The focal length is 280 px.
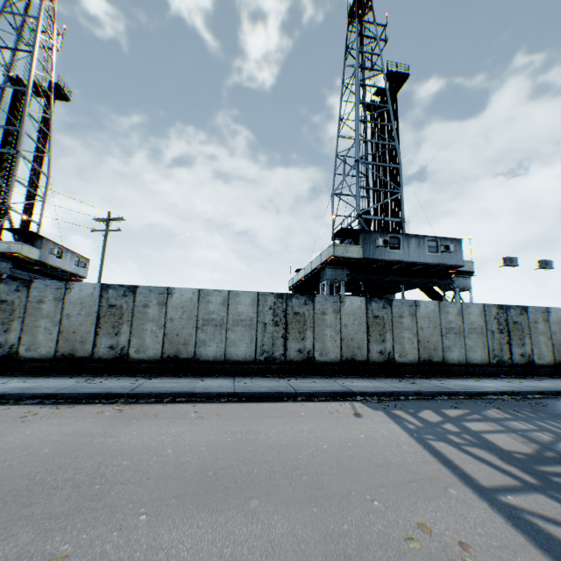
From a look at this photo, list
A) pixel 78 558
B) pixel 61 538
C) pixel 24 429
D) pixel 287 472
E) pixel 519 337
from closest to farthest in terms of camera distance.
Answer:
1. pixel 78 558
2. pixel 61 538
3. pixel 287 472
4. pixel 24 429
5. pixel 519 337

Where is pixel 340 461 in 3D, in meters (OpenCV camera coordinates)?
(0.95, 2.87, 4.44)

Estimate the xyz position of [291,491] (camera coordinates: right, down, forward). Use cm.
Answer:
(14, 268, 357)

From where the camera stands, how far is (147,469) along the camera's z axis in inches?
158

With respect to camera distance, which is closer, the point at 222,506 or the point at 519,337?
the point at 222,506

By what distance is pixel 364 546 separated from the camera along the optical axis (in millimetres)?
2680

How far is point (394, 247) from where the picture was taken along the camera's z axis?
17.5 m

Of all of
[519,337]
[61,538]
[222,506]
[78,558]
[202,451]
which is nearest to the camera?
[78,558]

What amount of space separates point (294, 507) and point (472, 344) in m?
13.4

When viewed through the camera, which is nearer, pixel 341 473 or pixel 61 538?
pixel 61 538

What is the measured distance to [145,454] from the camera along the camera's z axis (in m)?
4.48

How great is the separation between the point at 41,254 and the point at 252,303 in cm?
1851

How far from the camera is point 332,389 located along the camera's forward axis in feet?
29.7

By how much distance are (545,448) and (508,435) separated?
0.68 m

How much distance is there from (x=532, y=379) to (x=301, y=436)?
13.4 m

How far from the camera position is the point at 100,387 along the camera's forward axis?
27.6 feet

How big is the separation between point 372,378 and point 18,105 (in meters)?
36.4

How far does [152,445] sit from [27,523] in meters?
2.04

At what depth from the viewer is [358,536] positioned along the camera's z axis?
2.80m

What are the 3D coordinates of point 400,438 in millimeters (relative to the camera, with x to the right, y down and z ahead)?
(2343, 3098, 5492)

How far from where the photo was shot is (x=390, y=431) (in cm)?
588

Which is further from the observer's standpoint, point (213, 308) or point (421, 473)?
point (213, 308)

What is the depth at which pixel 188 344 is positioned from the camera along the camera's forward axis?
11117 millimetres
